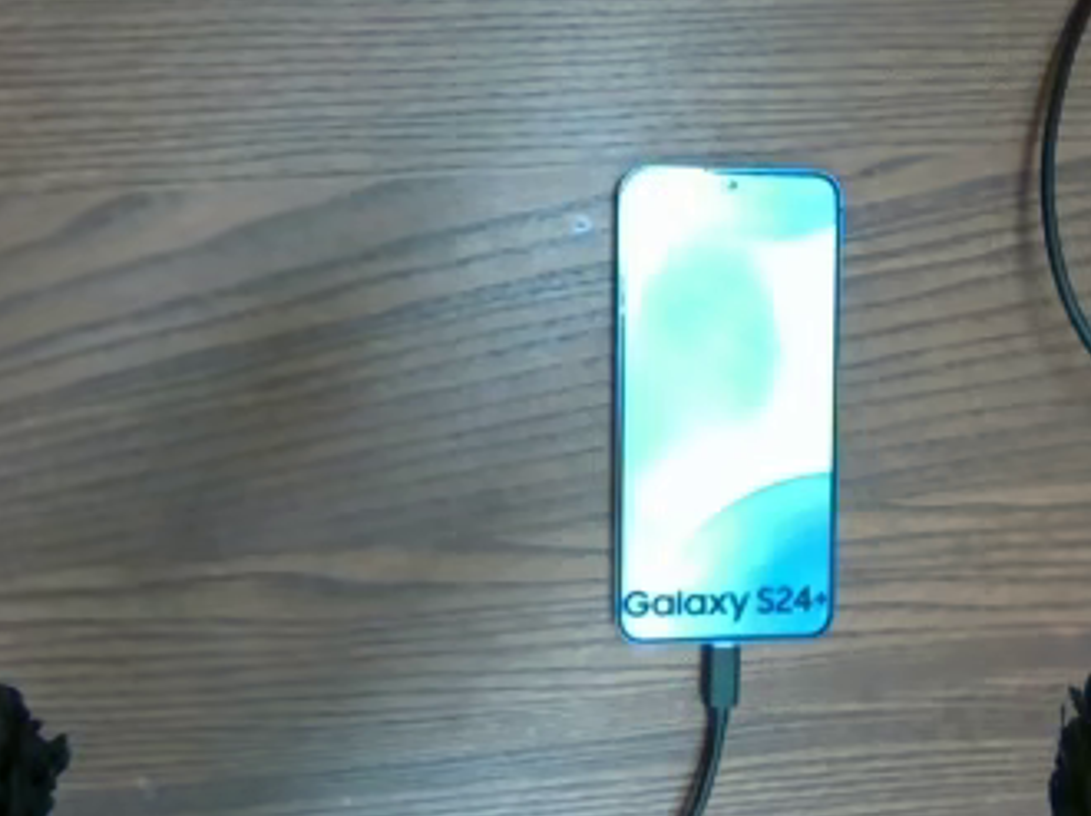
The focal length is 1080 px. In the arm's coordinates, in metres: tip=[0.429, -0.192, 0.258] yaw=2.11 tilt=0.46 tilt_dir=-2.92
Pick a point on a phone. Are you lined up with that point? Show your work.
Phone: pixel (728, 232)
Spot straight below the gripper: (439, 454)
Gap right in the picture: about 0.094 m
Gap up in the picture: about 0.074 m
Picture right, in the arm's axes = (cos(yaw), sin(yaw)) = (cos(2.11), sin(2.11)) = (-0.513, 0.858)
Picture up, in the arm's axes = (-sin(yaw), cos(yaw)) = (-0.858, -0.513)
Move = gap right * picture right + gap up * picture up = 0.094 * (-0.513, 0.858) + 0.074 * (-0.858, -0.513) = (-0.112, 0.043) m
Target = tip + move = (0.429, -0.192) + (-0.112, 0.043) = (0.317, -0.149) m
Distance to move = sqrt((-0.112)^2 + 0.043^2) = 0.120 m
Lined up (within 0.02 m)? 0.120 >= 0.02, so no
